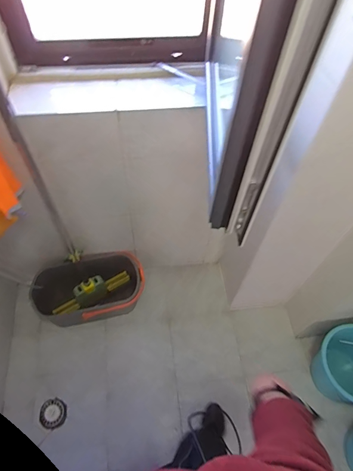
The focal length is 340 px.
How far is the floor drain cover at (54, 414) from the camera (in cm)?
133.6
